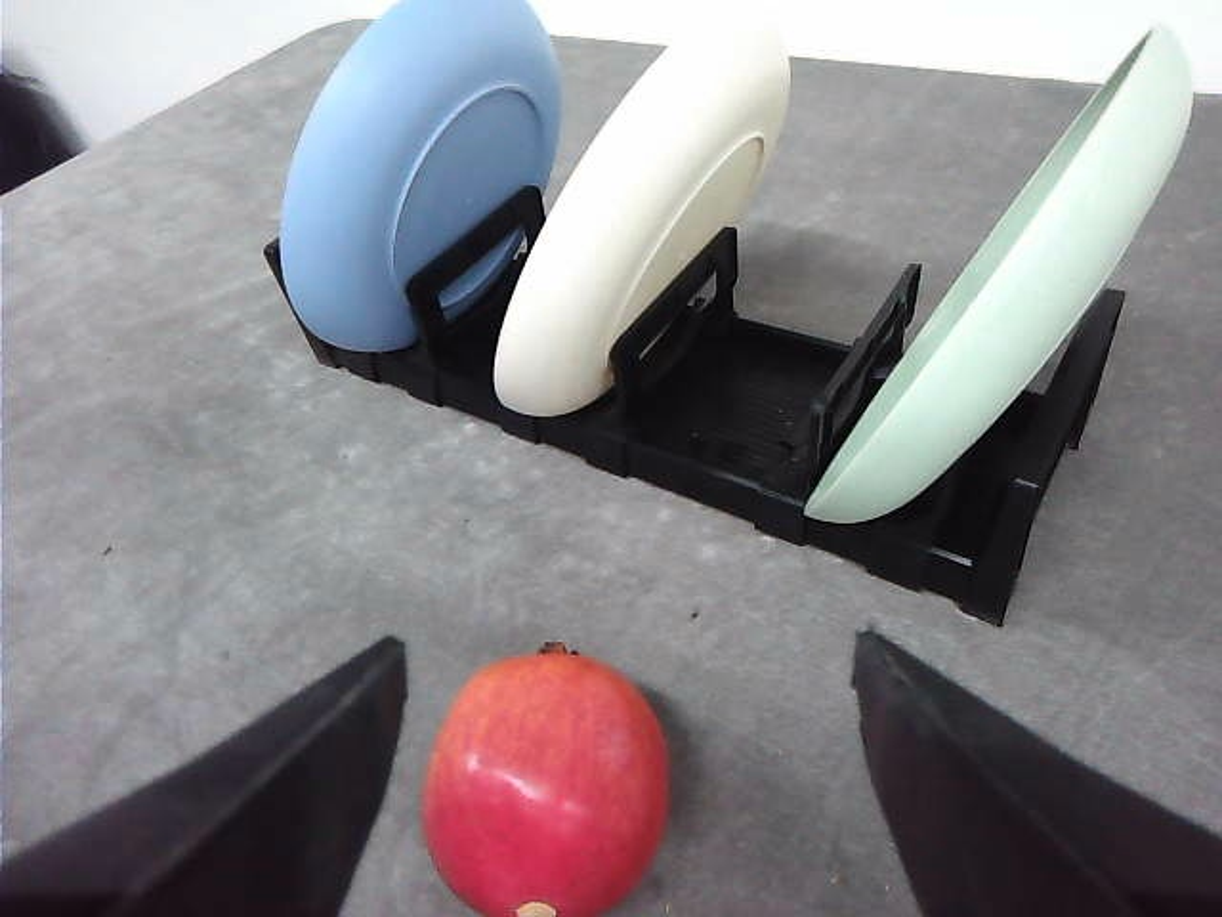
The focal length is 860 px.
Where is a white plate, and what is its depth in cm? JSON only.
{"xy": [1041, 266], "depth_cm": 22.5}
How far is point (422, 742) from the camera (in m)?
0.333
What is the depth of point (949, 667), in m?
0.324
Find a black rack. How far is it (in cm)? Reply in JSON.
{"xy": [732, 409], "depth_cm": 43.0}
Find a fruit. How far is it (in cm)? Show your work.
Pixel: (548, 774)
Opposite edges: (426, 780), (667, 780)
Size in pixels = 667 - 426 = 241 px
True size: about 7.3 cm
Distance = focal length * true size / size in pixels = 860 * 7.3 / 241 = 26.0 cm
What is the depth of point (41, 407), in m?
0.522
